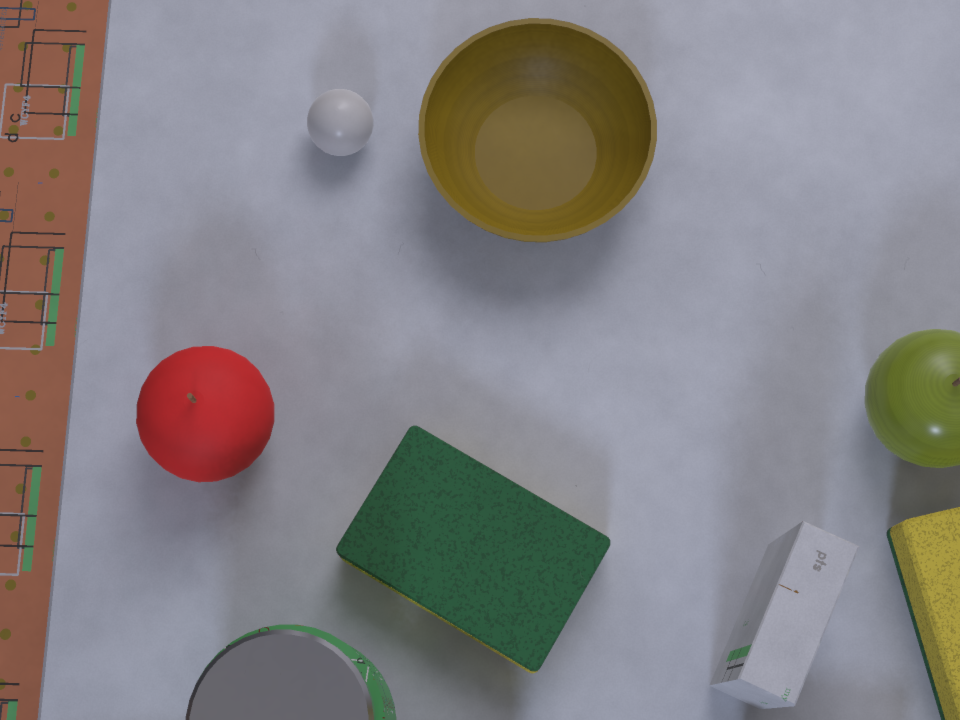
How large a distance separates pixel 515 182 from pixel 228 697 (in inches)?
11.97

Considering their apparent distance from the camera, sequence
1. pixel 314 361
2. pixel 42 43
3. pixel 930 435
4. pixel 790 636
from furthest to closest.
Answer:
pixel 42 43, pixel 314 361, pixel 930 435, pixel 790 636

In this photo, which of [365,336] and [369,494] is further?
[365,336]

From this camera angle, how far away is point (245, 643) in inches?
24.54

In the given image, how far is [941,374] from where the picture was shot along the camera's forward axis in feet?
2.287

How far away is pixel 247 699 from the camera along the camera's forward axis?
61.8 cm

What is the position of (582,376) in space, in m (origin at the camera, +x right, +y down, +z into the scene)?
(0.051, 0.008, 0.760)

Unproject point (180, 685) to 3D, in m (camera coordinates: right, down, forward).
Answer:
(-0.142, 0.155, 0.725)

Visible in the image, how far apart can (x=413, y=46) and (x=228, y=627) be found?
12.36 inches

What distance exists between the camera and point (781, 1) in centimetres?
80.8

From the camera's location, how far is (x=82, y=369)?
762mm

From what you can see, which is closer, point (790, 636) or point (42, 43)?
point (790, 636)

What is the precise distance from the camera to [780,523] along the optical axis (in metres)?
0.742

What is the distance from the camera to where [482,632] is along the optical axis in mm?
702

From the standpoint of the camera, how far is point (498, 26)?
765 millimetres

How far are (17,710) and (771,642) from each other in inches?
34.29

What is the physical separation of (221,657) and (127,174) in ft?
0.928
